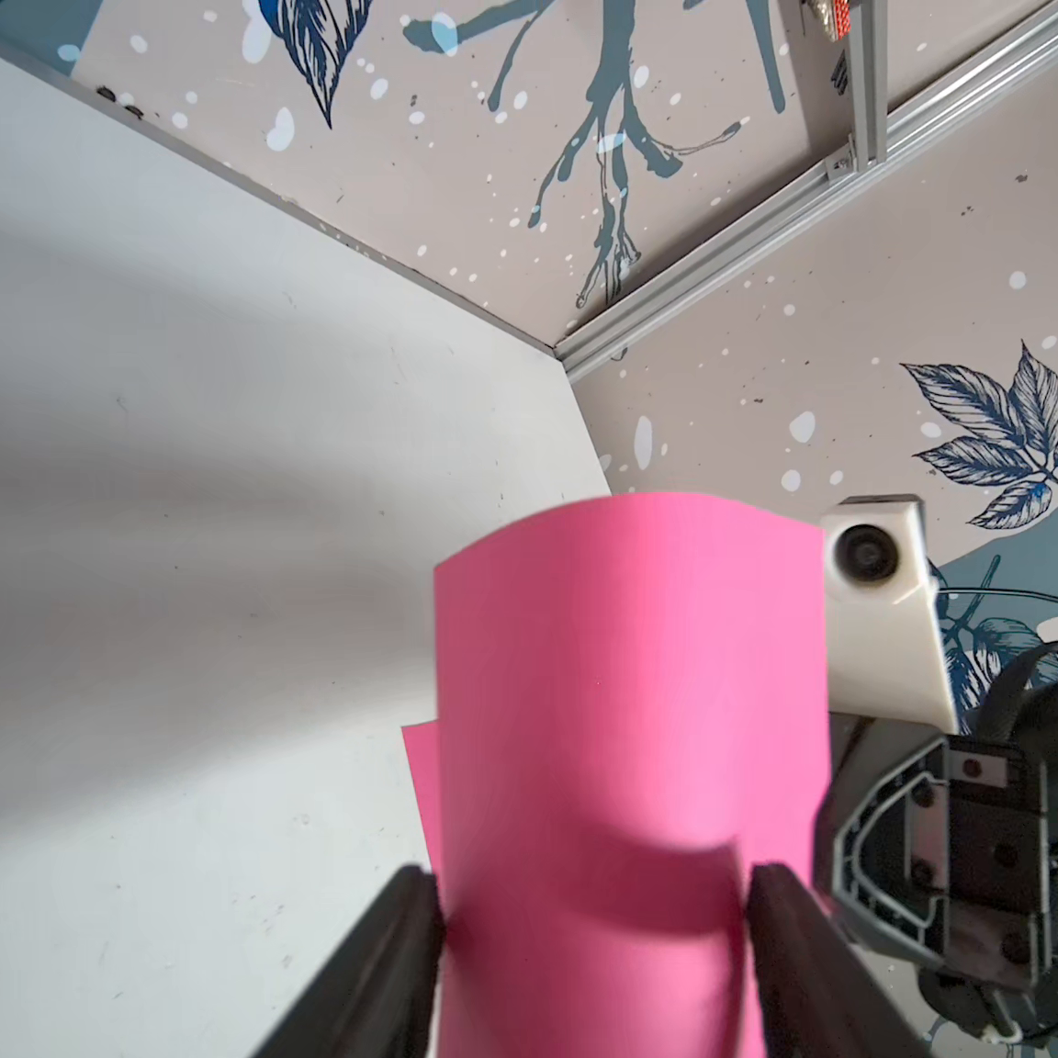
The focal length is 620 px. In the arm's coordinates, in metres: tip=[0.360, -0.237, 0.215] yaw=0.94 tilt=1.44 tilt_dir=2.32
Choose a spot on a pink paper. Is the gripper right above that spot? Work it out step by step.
Pink paper: pixel (630, 617)
Spot straight below the gripper: (598, 888)
Offset right in the picture ≈ -0.029 m (measured in the arm's xy plane; from this camera angle, the point appears right of the landing spot)
Offset up in the picture ≈ 0.017 m
Picture right, in the arm's axes = (cos(yaw), sin(yaw)) = (cos(0.94), sin(0.94)) = (0.590, 0.808)
Picture up, in the arm's axes = (-sin(yaw), cos(yaw)) = (-0.808, 0.590)
Move = offset right × picture right + offset up × picture up = -0.029 × (0.590, 0.808) + 0.017 × (-0.808, 0.590) = (-0.031, -0.013) m
Target = tip + move = (0.360, -0.237) + (-0.031, -0.013) = (0.329, -0.250) m
Length of the move = √((-0.031)² + (-0.013)²) = 0.034 m
Lined up (within 0.02 m)? 0.034 ≥ 0.02, so no
